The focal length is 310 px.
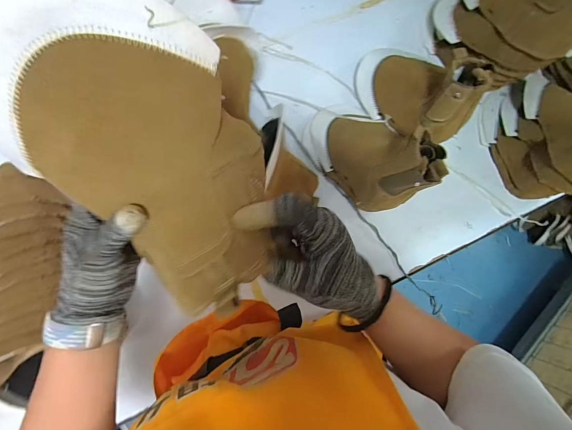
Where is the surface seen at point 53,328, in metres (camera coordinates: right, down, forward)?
(-0.210, 0.103, 0.280)

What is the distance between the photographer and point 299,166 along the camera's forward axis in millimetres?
610

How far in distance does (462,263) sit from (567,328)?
0.437 m

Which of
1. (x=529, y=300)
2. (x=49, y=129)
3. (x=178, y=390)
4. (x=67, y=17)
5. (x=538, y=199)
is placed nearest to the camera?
(x=67, y=17)

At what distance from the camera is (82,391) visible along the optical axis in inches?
11.61

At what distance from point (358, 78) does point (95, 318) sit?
2.104ft

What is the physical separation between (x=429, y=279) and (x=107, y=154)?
1.515 m

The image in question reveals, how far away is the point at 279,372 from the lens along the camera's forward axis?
27.8 cm

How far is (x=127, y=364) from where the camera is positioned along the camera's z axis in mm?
574

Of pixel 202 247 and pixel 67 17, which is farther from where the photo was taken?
pixel 202 247

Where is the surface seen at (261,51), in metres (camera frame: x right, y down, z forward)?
(-0.053, -0.357, 0.679)

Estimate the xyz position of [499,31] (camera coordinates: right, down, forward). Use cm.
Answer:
(40.8, -35.0, 59.2)

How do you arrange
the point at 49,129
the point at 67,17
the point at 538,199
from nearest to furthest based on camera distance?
the point at 67,17, the point at 49,129, the point at 538,199

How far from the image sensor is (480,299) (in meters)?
1.455

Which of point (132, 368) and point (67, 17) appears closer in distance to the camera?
point (67, 17)

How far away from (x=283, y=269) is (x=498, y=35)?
0.665 m

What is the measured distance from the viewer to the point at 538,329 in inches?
56.12

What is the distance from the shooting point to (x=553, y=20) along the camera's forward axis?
1.690 ft

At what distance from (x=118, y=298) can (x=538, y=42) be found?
0.761m

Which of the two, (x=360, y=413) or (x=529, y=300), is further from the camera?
(x=529, y=300)

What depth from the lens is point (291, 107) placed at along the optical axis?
0.671m

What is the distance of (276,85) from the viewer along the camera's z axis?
0.670 meters

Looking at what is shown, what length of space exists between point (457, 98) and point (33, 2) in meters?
0.563
